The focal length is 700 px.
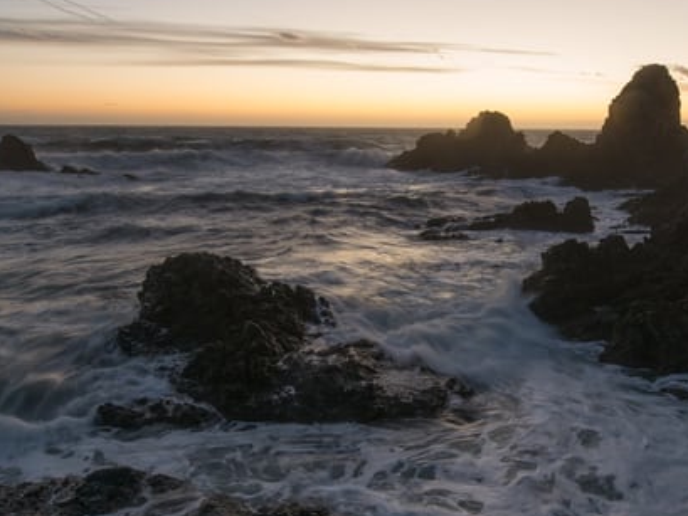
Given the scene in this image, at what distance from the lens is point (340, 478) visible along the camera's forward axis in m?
8.62

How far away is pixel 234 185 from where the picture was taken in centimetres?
4648

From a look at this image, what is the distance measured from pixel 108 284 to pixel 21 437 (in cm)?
930

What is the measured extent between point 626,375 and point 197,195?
31.0m

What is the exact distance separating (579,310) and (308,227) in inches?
634

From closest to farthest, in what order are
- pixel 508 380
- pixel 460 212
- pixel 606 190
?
1. pixel 508 380
2. pixel 460 212
3. pixel 606 190

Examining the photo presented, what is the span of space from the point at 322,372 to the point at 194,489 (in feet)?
10.8

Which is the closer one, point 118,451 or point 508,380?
point 118,451

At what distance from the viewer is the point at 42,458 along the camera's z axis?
9.57 m

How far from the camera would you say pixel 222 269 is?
13.6 meters

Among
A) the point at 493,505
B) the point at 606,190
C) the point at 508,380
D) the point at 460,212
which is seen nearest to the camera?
the point at 493,505

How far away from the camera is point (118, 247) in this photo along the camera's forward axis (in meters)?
25.4

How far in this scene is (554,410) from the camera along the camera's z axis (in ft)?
34.0

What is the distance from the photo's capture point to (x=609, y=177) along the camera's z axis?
1591 inches

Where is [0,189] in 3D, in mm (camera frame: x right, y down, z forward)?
(-19451, -3774, 44567)

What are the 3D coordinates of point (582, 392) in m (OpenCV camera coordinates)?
(3.94, 2.21, 10.94)

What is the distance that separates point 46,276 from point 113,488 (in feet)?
44.9

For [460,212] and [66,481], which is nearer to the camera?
[66,481]

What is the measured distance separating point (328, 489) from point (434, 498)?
50.3 inches

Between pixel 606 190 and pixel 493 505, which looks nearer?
pixel 493 505

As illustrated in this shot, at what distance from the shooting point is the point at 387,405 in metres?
10.7

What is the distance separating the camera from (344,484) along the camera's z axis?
8.44m

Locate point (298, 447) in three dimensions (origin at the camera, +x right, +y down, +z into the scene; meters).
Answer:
(-0.58, 2.60, 9.55)
